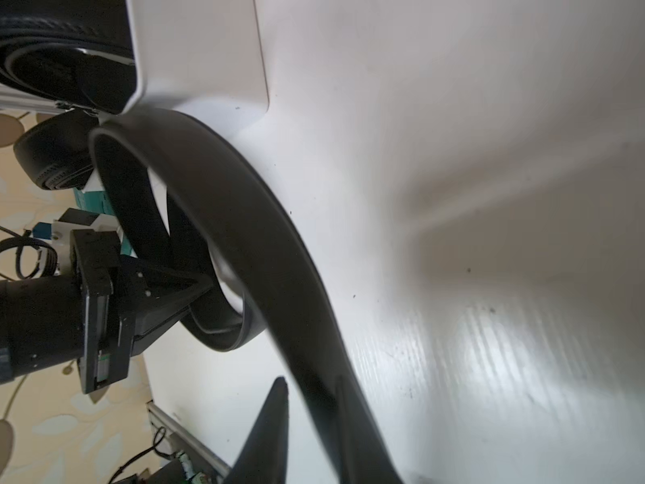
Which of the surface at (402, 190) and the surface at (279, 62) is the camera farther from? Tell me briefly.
The surface at (279, 62), by depth.
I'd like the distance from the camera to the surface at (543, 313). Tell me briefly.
Roughly 0.107 meters.
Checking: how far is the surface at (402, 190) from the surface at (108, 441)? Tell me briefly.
Straight line: 0.907 meters.
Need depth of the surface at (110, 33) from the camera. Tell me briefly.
About 0.145 meters.
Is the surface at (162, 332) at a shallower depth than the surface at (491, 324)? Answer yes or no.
No.
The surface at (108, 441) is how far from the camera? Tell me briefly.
Maybe 0.644 meters.
